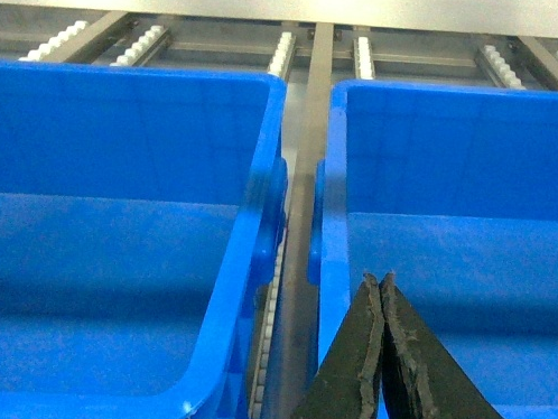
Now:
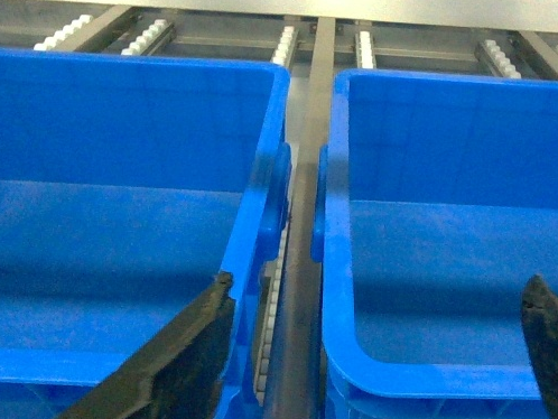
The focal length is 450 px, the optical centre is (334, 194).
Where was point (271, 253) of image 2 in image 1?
[266, 277]
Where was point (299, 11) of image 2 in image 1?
[297, 17]
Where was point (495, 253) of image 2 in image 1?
[497, 267]
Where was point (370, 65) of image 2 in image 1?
[368, 72]
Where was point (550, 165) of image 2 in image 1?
[553, 176]
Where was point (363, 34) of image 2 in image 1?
[362, 39]
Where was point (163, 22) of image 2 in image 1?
[159, 29]
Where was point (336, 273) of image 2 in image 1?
[333, 303]
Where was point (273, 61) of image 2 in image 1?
[270, 68]
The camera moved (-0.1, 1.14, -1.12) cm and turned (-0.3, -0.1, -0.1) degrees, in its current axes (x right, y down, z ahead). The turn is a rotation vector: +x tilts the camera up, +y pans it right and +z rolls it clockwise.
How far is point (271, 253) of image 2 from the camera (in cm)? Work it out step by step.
In image 1: (266, 277)
Lens distortion: small
Corrected for the turn = (266, 277) rotated by (0.3, 0.1, 0.1) degrees = (267, 274)
Shift in y = 274 - 253 = 21 px
Pixels from centre = 274 - 194 = 80 px
Depth = (focal length × move down - pixels from centre × move ahead) / shift = (450 × 1.14 - 80 × (-1.12)) / 21 = (513 - (-89.6)) / 21 = 602.6 / 21 = 28.7 cm
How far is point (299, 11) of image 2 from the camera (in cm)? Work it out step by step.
In image 1: (297, 17)
Lens distortion: small
Corrected for the turn = (297, 17) rotated by (0.3, 0.1, 0.1) degrees = (298, 14)
Shift in y = 14 - 11 = 3 px, too small to triangulate
Estimated depth ≈ 102.4 cm
